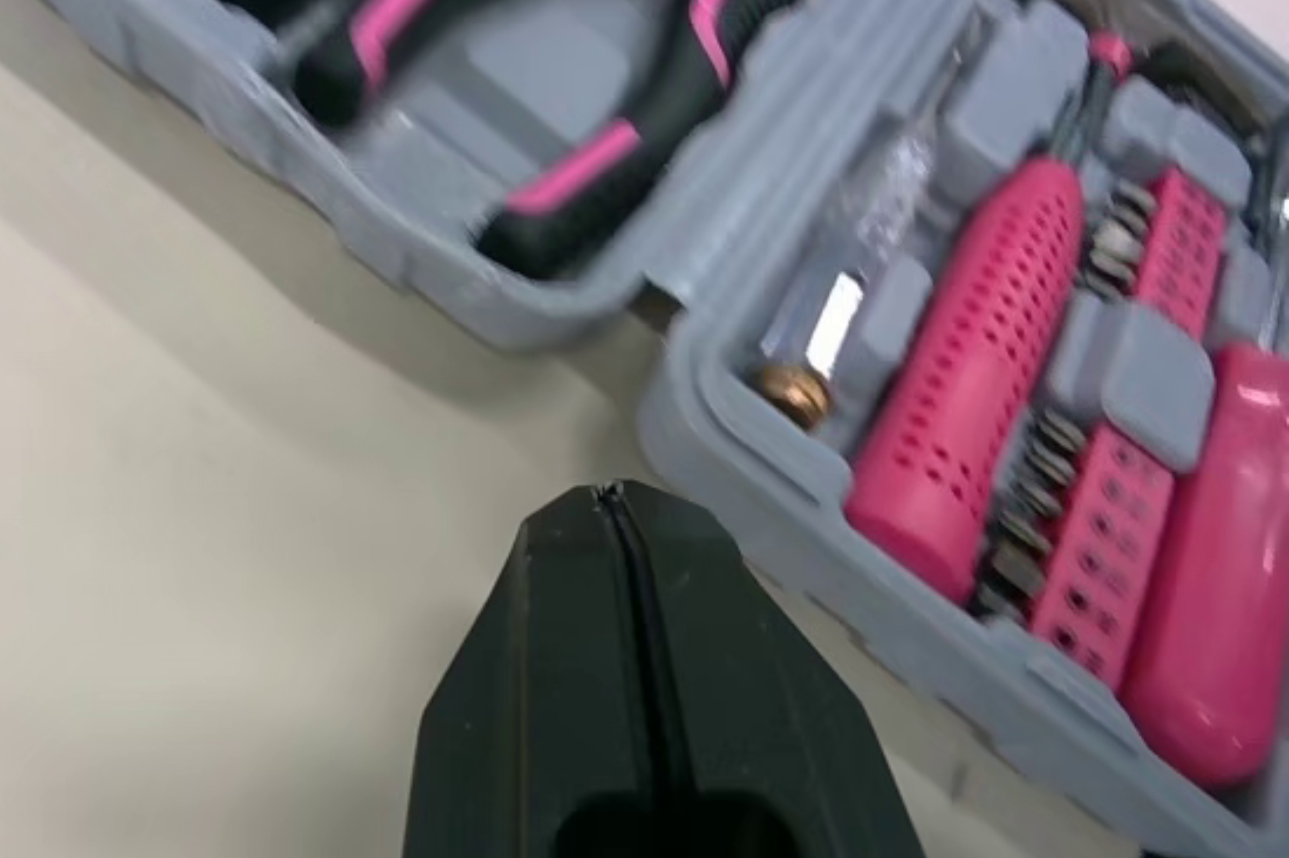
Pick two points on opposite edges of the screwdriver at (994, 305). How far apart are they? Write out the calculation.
Actual size ≈ 1.9 cm
Edge pixels: (940, 287), (1056, 325)
Size in pixels = √((1056 - 940)² + (325 - 287)²) = 122 px
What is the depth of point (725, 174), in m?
0.143
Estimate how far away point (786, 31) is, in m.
0.160
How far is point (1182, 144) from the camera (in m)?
0.188
